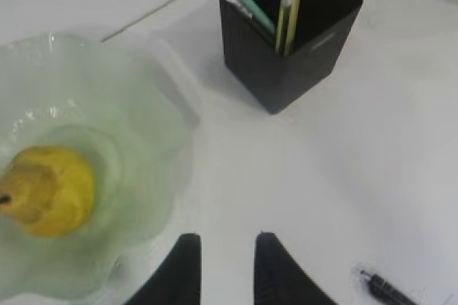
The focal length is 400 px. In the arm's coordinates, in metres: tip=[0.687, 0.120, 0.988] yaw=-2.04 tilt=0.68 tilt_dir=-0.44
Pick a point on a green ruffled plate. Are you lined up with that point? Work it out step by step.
Green ruffled plate: at (151, 98)
Going straight down, the gripper lands at: (230, 278)
Gap right in the image ≈ -0.065 m
Gap up in the image ≈ 0.139 m
Image right, in the arm's axes = (cos(yaw), sin(yaw)) = (cos(-2.04), sin(-2.04)) = (-0.452, -0.892)
Image up, in the arm's axes = (-sin(yaw), cos(yaw)) = (0.892, -0.452)
Move = gap right × image right + gap up × image up = -0.065 × (-0.452, -0.892) + 0.139 × (0.892, -0.452) = (0.153, -0.005) m
Goal = tip + move = (0.687, 0.120) + (0.153, -0.005) = (0.840, 0.115) m
Distance to move = √(0.153² + (-0.005)²) = 0.153 m
Lined up (within 0.02 m)? 0.153 ≥ 0.02, so no
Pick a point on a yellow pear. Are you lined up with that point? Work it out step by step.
Yellow pear: at (46, 190)
Going straight down, the gripper lands at: (230, 278)
Gap right in the image ≈ -0.130 m
Gap up in the image ≈ 0.058 m
Image right, in the arm's axes = (cos(yaw), sin(yaw)) = (cos(-2.04), sin(-2.04)) = (-0.452, -0.892)
Image up, in the arm's axes = (-sin(yaw), cos(yaw)) = (0.892, -0.452)
Move = gap right × image right + gap up × image up = -0.130 × (-0.452, -0.892) + 0.058 × (0.892, -0.452) = (0.110, 0.090) m
Goal = tip + move = (0.687, 0.120) + (0.110, 0.090) = (0.797, 0.210) m
Distance to move = √(0.110² + 0.090²) = 0.142 m
Lined up (within 0.02 m)? 0.142 ≥ 0.02, so no
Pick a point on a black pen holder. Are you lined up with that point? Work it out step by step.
Black pen holder: at (292, 41)
Going straight down, the gripper lands at: (230, 278)
Gap right in the image ≈ 0.051 m
Gap up in the image ≈ 0.186 m
Image right, in the arm's axes = (cos(yaw), sin(yaw)) = (cos(-2.04), sin(-2.04)) = (-0.452, -0.892)
Image up, in the arm's axes = (-sin(yaw), cos(yaw)) = (0.892, -0.452)
Move = gap right × image right + gap up × image up = 0.051 × (-0.452, -0.892) + 0.186 × (0.892, -0.452) = (0.143, -0.130) m
Goal = tip + move = (0.687, 0.120) + (0.143, -0.130) = (0.830, -0.010) m
Distance to move = √(0.143² + (-0.130)²) = 0.193 m
Lined up (within 0.02 m)? 0.193 ≥ 0.02, so no
